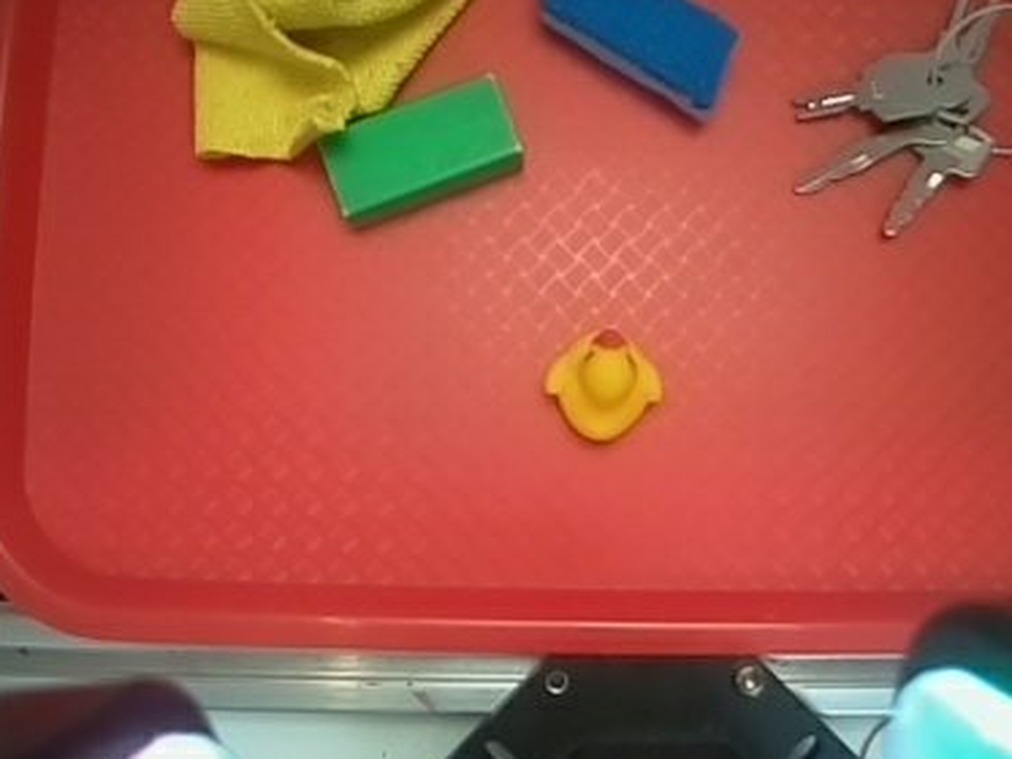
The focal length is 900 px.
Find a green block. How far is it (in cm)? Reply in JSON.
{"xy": [421, 147], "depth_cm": 27.9}
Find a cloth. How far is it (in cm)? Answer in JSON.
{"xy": [318, 20], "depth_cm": 26.3}
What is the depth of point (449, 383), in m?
0.286
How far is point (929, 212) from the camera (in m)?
0.295
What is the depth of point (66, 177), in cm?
28.7
